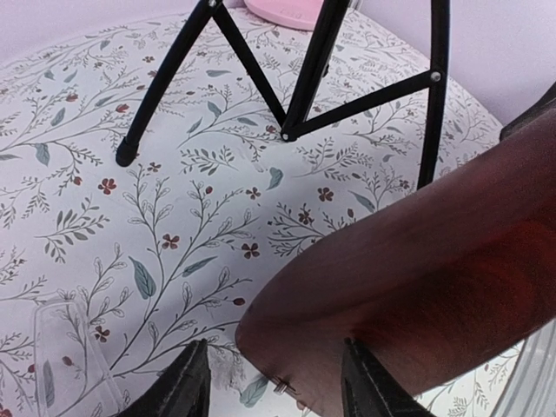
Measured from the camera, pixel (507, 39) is 44 cm away.
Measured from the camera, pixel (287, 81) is 37 cm away.
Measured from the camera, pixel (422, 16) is 58 cm away.
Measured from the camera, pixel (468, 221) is 6 cm away.
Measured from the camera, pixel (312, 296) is 11 cm away.
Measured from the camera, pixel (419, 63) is 55 cm away.
